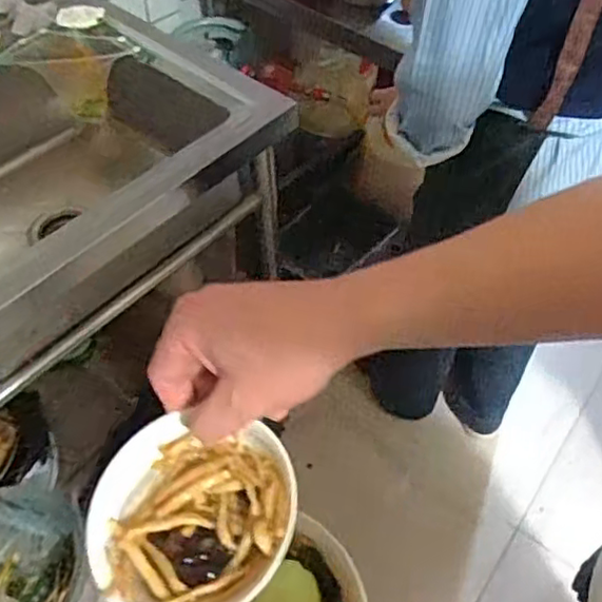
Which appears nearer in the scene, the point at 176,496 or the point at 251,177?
the point at 176,496

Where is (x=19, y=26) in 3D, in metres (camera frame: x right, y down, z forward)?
(-0.495, -0.490, 1.195)

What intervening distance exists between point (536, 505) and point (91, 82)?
4.258 feet

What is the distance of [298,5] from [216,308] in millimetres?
1176

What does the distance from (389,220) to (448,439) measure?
0.534 meters

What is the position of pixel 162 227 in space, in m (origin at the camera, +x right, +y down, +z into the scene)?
(-0.230, -0.129, 1.154)

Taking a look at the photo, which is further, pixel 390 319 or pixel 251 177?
pixel 251 177

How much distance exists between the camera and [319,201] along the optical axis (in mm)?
1554

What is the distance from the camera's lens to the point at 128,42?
1.175 meters

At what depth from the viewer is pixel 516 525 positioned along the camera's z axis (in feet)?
4.988

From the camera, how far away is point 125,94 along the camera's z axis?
1264 millimetres

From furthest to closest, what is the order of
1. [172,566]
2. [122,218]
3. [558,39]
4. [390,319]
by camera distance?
[122,218] → [558,39] → [172,566] → [390,319]

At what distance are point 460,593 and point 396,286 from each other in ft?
4.233

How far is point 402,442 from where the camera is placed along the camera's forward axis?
1573 mm

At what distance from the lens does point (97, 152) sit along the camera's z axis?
1.347m

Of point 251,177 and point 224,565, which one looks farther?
point 251,177

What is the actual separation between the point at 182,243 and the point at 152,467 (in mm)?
797

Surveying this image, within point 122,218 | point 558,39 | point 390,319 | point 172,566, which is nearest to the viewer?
point 390,319

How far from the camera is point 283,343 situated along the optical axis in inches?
14.64

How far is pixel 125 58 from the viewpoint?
1191 mm

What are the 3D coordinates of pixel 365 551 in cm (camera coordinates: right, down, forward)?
(14.5, 52.8, 148.4)

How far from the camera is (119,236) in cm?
110.2

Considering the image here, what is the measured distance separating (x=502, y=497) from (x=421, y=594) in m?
0.278
